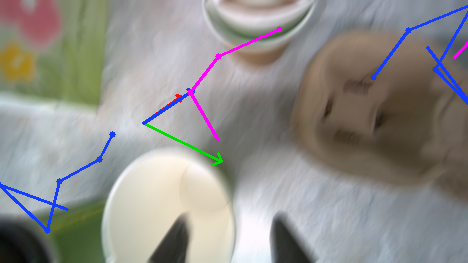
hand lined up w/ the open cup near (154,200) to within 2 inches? no
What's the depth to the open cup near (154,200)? approx. 6.9 inches
